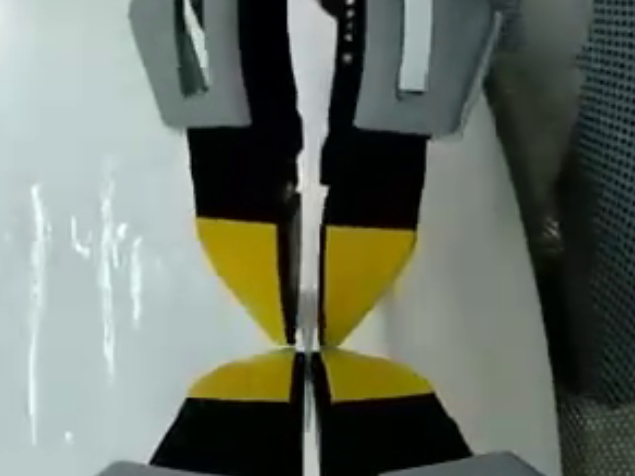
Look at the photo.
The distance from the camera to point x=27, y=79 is 12.4 inches.
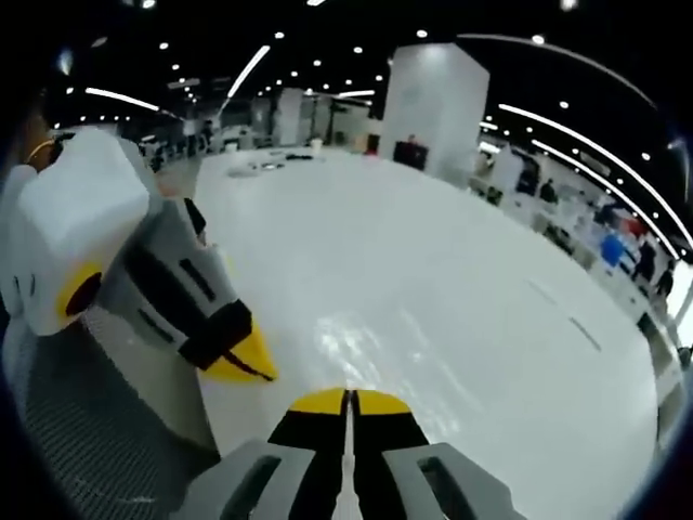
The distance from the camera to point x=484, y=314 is 11.1 inches.
